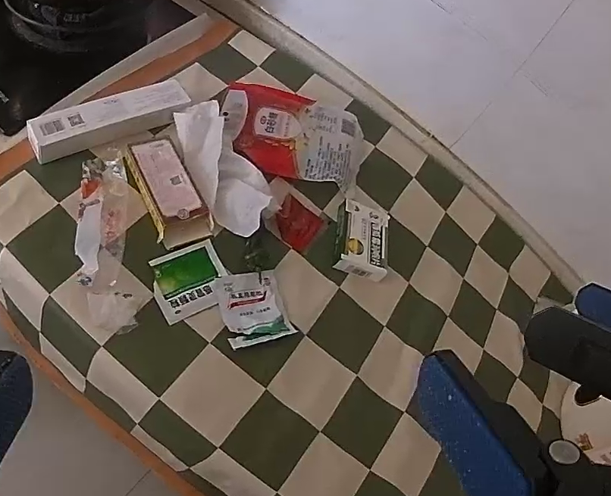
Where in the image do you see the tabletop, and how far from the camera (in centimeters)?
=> (318, 384), 48 cm
